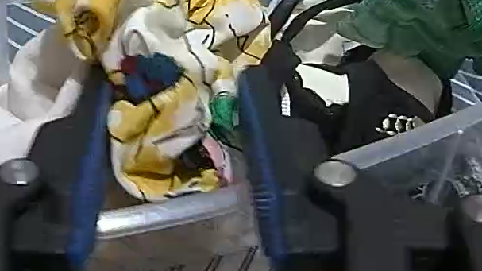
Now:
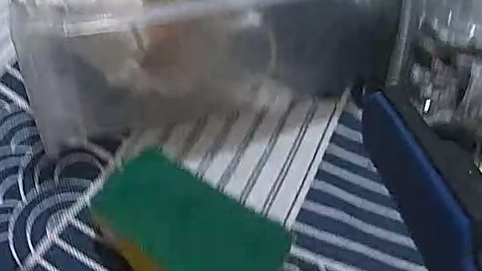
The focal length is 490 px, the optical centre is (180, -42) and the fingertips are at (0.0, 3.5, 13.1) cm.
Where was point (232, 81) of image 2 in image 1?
[213, 232]
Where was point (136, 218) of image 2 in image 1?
out of view
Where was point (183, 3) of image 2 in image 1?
[162, 205]
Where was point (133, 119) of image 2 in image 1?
out of view
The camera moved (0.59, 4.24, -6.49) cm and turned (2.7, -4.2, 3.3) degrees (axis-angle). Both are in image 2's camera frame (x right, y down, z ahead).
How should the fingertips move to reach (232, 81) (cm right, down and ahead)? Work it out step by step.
Match in image 1: (213, 232)
Lens distortion: too large to triangulate
Estimated depth ≈ 19.0 cm
Right of the camera ≈ 2.1 cm
Down from the camera ≈ 4.9 cm
Offset = (right, down, depth) − fingertips = (2.1, 4.9, 19.0) − (0.0, 3.5, 13.1) = (2.1, 1.4, 5.9) cm
If I closed now, would that point be between the fingertips? no
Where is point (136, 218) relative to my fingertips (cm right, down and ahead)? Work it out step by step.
Match in image 1: out of view, so can't triangulate
Estimated depth ≈ 14.0 cm
Right of the camera ≈ -1.4 cm
Down from the camera ≈ 8.3 cm
Offset = (right, down, depth) − fingertips = (-1.4, 8.3, 14.0) − (0.0, 3.5, 13.1) = (-1.4, 4.8, 0.9) cm
If I closed now, would that point be between the fingertips? no
